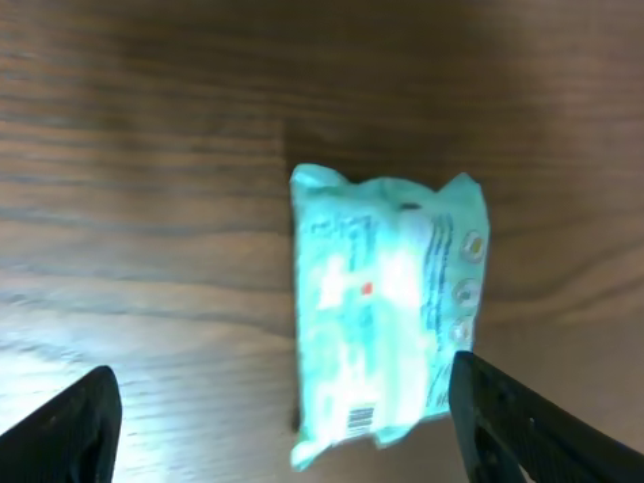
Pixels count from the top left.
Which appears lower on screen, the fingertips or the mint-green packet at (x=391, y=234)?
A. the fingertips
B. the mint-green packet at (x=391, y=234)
A
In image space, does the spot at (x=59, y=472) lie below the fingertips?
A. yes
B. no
A
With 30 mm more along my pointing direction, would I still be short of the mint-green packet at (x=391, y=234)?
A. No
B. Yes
B
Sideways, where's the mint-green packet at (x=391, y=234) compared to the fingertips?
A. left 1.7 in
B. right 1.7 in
B
